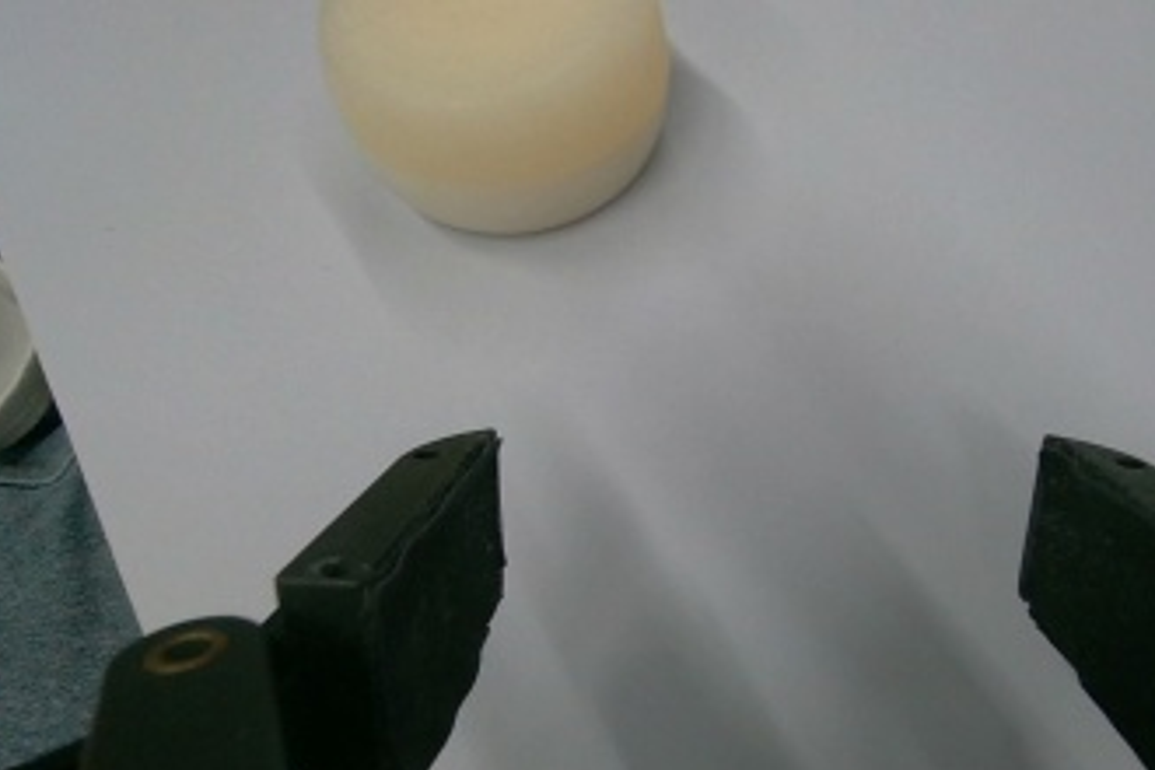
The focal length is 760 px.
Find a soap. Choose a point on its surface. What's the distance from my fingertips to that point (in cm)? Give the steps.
Where the fingertips would meet: at (748, 463), depth ≈ 11.2 cm
Soap: at (502, 96), depth ≈ 13.3 cm
Forward = object depth - fingertip depth = 13.3 - 11.2 = 2.1 cm
Right of the fingertips ≈ -4.2 cm
Down from the fingertips ≈ -6.3 cm
Straight-line distance = √(forward² + right² + down²) = √(2.1² + (-4.2)² + (-6.3)²) = 7.9 cm
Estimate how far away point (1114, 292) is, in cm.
14.2
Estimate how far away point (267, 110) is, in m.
0.179
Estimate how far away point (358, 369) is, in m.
0.147
